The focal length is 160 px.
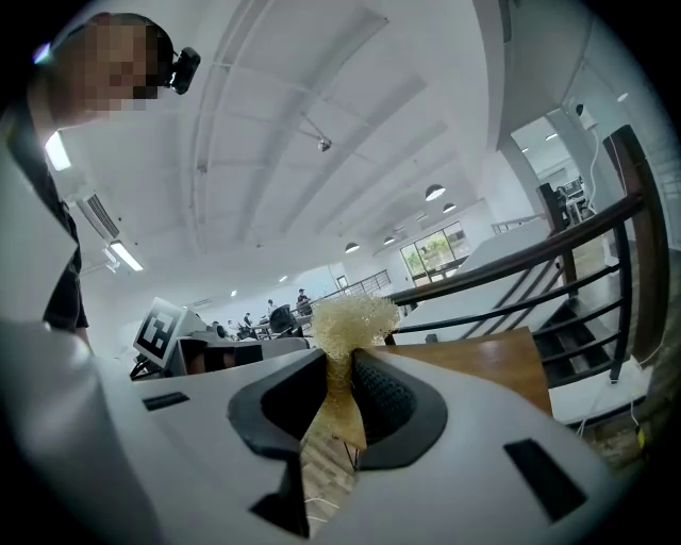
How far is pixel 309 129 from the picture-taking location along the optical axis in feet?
6.791

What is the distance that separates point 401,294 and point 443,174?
5.520m

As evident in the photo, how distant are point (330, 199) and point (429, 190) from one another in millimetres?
2617

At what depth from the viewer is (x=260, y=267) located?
15.698 feet

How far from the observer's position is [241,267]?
4479mm

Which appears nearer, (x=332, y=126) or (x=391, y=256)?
(x=332, y=126)

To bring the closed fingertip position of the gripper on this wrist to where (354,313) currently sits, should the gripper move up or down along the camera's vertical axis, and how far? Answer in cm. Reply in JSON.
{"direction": "up", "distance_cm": 2.6}

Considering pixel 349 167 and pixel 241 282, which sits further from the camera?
pixel 241 282

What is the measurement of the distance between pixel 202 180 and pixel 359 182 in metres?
3.581

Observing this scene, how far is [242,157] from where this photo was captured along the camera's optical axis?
6.871 ft

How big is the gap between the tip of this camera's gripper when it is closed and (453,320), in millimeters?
897

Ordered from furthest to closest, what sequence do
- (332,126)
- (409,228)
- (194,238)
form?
(409,228) > (194,238) > (332,126)

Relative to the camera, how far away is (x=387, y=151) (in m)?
3.188

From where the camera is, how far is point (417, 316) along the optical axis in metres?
2.344

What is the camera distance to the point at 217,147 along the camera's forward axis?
1.678 meters

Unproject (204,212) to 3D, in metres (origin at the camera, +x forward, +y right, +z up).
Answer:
(2.394, -2.512, 1.086)

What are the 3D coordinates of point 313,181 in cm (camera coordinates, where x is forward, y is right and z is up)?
(354.8, -60.8, 213.7)

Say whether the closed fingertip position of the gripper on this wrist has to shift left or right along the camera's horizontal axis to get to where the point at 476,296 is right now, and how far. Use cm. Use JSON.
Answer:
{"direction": "right", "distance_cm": 176.8}

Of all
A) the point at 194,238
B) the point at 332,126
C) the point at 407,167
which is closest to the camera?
the point at 332,126

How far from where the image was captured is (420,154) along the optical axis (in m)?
3.408

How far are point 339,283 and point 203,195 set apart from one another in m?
4.941

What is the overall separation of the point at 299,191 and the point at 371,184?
2027 millimetres

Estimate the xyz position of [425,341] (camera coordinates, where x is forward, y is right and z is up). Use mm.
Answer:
(2230, 1367, -1125)

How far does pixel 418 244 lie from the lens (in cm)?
623.2

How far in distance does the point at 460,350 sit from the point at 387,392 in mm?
753

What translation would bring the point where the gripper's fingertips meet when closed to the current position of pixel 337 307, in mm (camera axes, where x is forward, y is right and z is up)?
(-8, 7, 30)

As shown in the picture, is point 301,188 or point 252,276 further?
point 252,276
